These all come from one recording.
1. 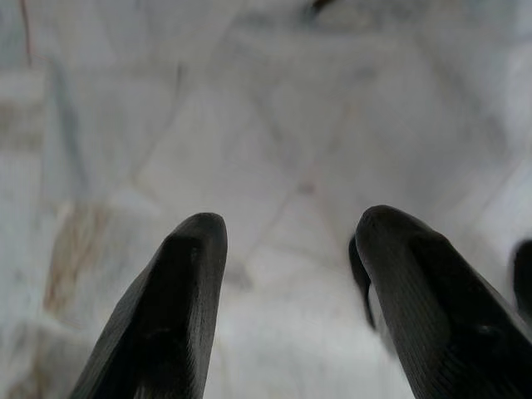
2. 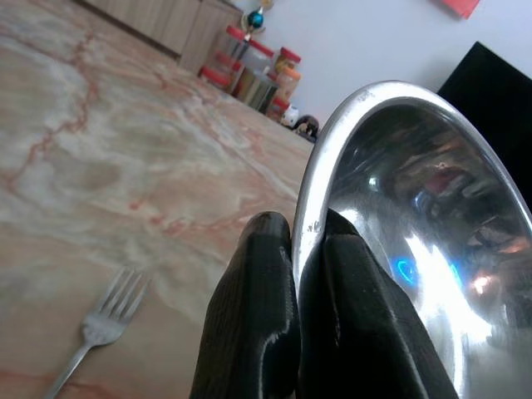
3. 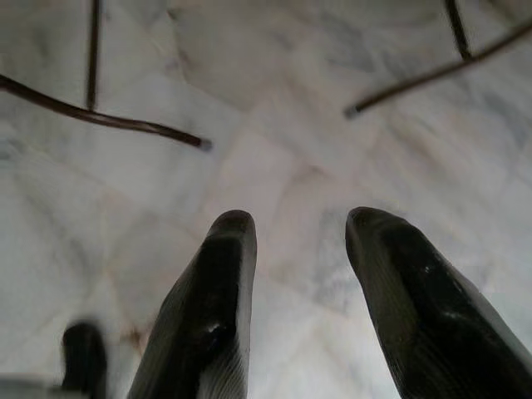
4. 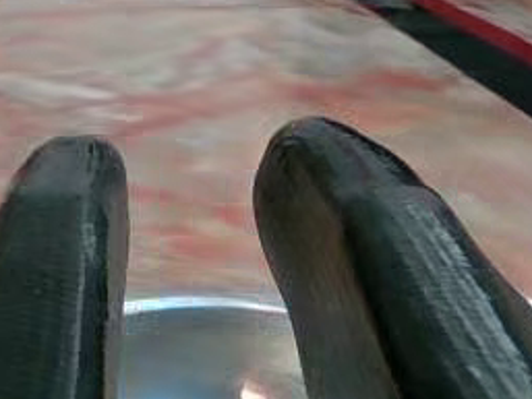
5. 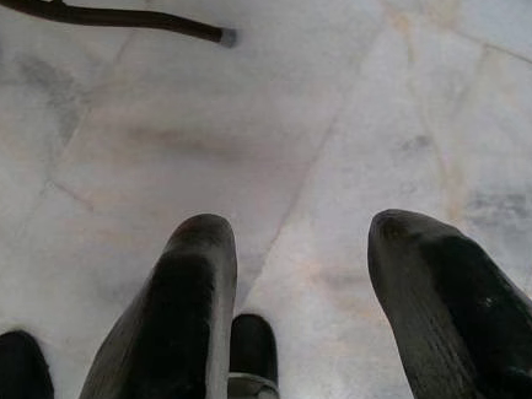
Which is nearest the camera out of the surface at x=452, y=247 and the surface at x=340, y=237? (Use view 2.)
The surface at x=340, y=237 is the nearer one.
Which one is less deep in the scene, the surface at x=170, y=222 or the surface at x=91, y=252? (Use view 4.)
Pretty sure it's the surface at x=91, y=252.
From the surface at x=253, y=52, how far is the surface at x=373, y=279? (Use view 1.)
I'd say 31.0 inches.
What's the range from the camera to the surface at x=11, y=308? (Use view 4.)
Roughly 2.5 inches.
